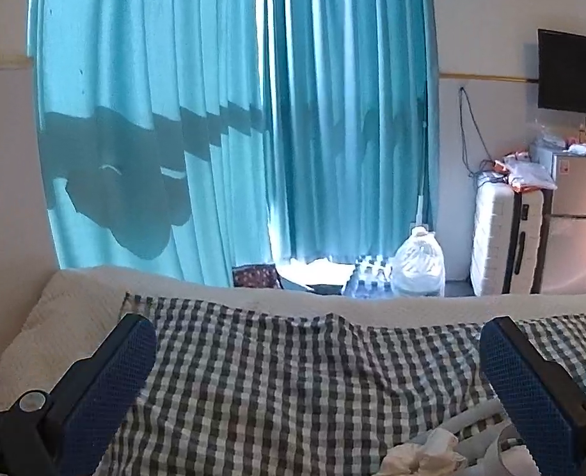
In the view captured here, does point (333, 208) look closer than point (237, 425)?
No

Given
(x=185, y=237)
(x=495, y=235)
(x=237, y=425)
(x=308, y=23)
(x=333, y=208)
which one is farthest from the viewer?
(x=333, y=208)

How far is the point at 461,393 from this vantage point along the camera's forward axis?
40.2 centimetres

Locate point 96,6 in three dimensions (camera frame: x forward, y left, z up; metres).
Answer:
(0.772, 0.505, 0.562)

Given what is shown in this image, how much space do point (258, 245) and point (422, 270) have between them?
924 millimetres

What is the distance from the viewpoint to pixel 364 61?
6.519 ft

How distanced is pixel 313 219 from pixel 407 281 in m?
0.839

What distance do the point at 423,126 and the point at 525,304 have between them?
166.0 centimetres

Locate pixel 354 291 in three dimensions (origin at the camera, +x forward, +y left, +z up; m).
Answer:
(1.811, -0.281, -0.250)

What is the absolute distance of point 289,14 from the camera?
1.974 m

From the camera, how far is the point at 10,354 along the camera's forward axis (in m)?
0.492

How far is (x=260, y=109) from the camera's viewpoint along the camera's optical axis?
6.770ft

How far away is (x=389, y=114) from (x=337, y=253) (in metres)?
0.885

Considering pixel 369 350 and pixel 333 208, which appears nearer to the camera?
pixel 369 350

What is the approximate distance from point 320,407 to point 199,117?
3.804ft

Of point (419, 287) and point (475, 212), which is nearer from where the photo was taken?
point (419, 287)

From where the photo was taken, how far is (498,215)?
5.327 feet

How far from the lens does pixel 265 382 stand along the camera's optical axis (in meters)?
0.448

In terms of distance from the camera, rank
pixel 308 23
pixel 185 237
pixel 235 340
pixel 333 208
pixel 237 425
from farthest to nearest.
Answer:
pixel 333 208, pixel 308 23, pixel 185 237, pixel 235 340, pixel 237 425

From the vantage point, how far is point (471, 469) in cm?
31.6

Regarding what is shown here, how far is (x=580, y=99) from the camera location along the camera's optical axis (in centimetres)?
161.1

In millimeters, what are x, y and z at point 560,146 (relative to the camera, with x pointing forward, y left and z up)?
(1594, -1328, 435)

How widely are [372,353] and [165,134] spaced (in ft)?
2.986
